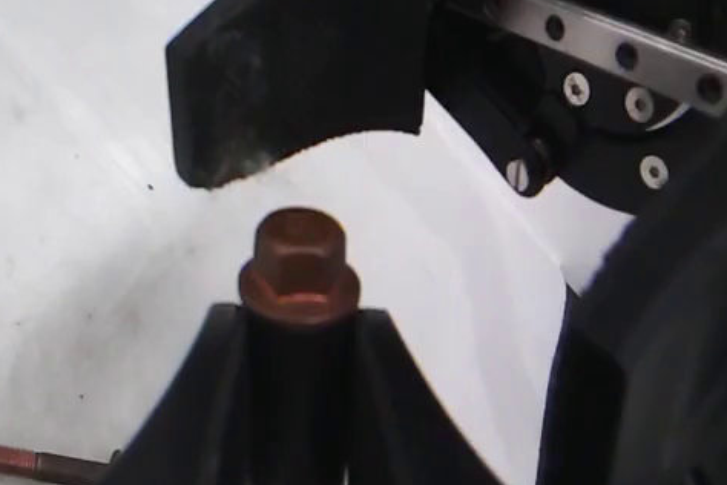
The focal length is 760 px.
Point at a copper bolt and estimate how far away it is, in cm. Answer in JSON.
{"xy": [298, 280], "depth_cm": 10.7}
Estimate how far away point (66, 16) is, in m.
0.461
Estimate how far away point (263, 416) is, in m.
0.108
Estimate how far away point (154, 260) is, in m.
0.394
